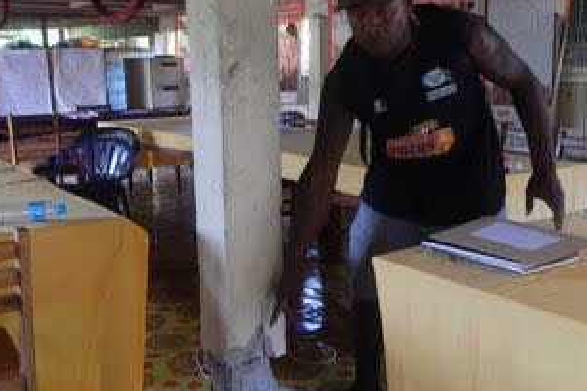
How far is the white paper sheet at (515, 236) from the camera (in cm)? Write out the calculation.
Endpoints: (471, 233), (560, 240)
Physical span ~ 23.2 cm
Span in the image = sqrt((560 - 471)**2 + (240 - 233)**2) = 89 px
Focal length ~ 700 px
Distance from the camera = focal length * physical span / span in the image = 700 * 23.2 / 89 = 182.5 cm
